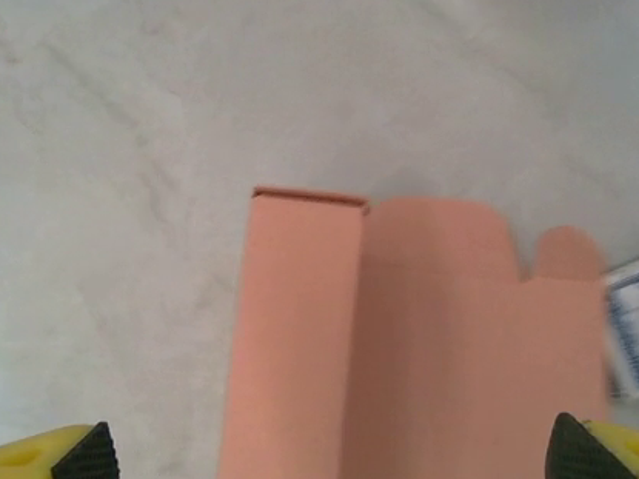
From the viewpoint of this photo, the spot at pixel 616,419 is 322 mm away.
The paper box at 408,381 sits 308 mm from the camera.
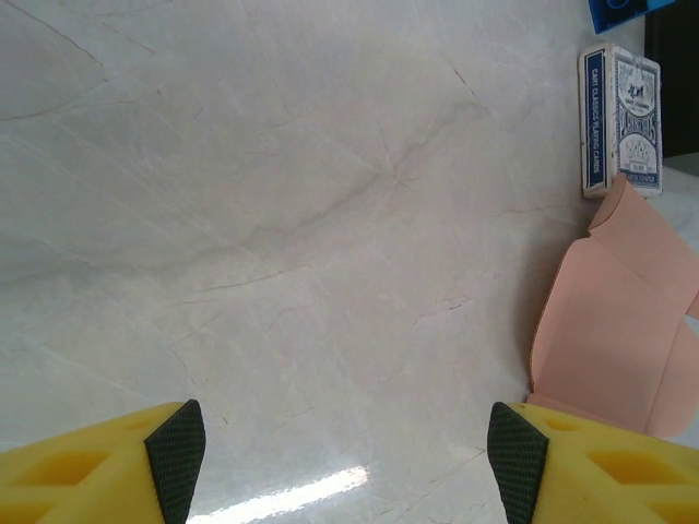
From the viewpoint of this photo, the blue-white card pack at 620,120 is 260 mm away.
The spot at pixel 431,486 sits 206 mm from the camera.
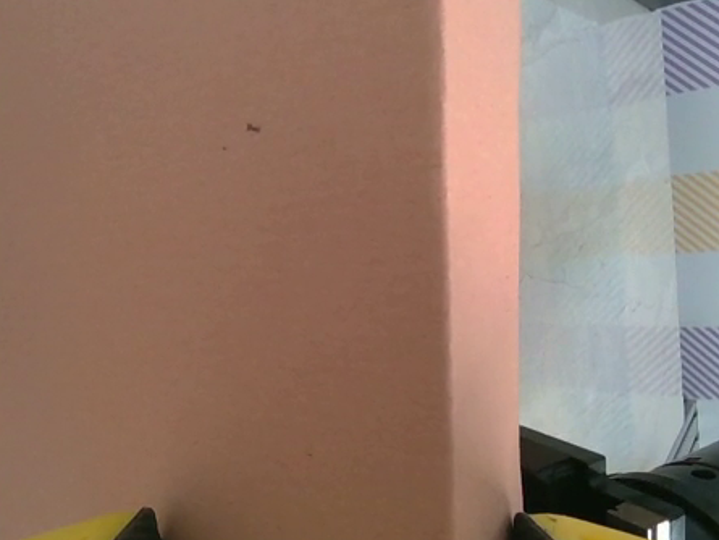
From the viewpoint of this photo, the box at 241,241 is 80 mm away.
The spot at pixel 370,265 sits 72 mm from the camera.
